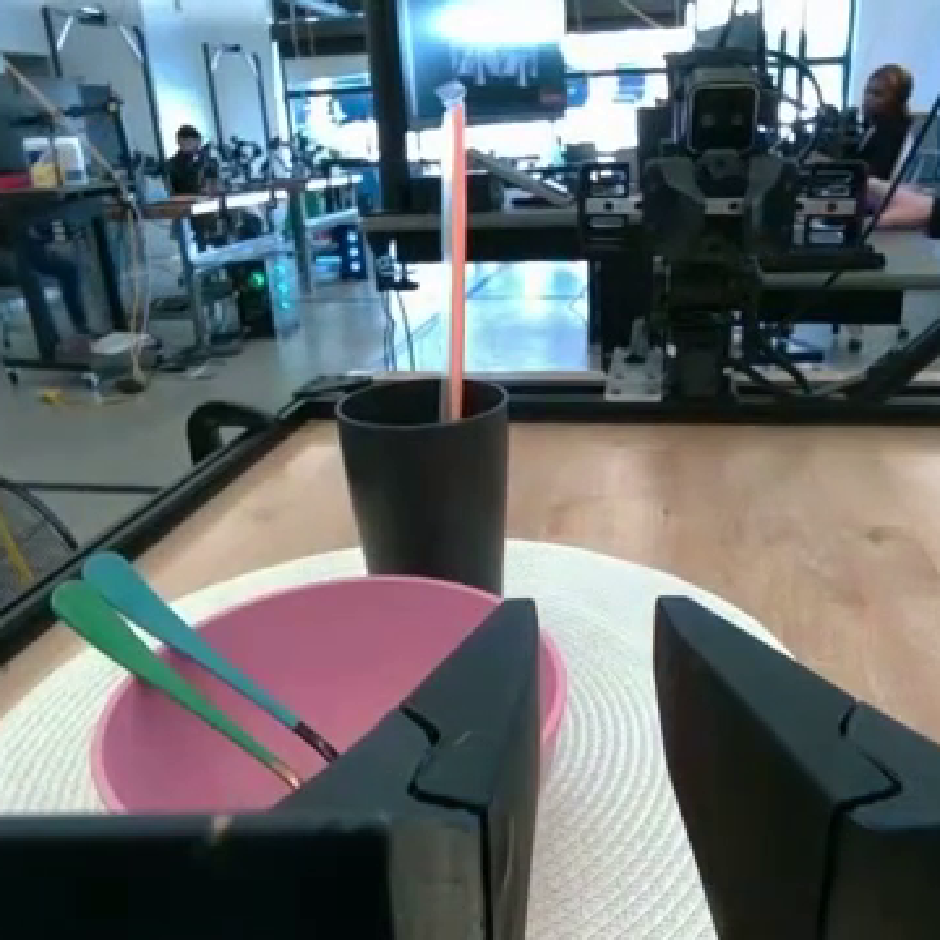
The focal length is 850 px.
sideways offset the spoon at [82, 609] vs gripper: Left: 16.0 cm.
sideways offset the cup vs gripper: Left: 4.6 cm.
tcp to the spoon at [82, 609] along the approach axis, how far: 16.4 cm.
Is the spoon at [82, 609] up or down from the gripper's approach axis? Down.
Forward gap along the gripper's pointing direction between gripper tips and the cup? 24.1 cm.
